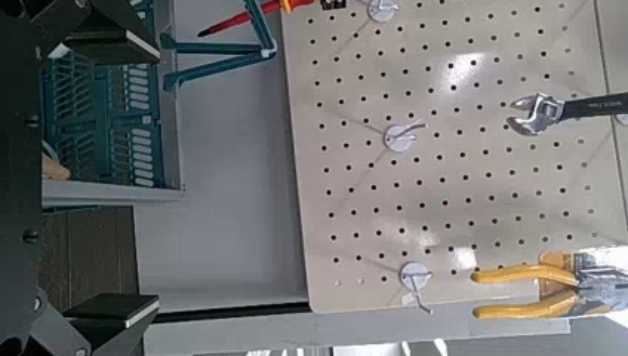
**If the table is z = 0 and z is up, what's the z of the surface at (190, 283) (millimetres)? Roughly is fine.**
It's 0 mm up.

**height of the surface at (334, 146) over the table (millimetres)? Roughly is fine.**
It's 37 mm up.

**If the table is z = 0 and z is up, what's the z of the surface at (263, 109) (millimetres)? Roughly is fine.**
Its height is 0 mm.

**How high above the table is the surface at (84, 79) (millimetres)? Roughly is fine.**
It's 136 mm up.

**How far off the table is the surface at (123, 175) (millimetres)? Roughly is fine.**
Its height is 141 mm.

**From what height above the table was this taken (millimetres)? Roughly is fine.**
The camera is at 454 mm.

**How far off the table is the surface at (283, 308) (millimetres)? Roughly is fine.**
It's 22 mm up.

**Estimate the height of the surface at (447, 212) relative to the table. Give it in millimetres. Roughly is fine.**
Its height is 35 mm.

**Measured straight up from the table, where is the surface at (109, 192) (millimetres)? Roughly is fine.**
Its height is 251 mm.

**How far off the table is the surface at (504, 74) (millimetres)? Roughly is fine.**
It's 33 mm up.

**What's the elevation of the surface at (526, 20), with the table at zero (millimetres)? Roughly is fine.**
It's 31 mm up.

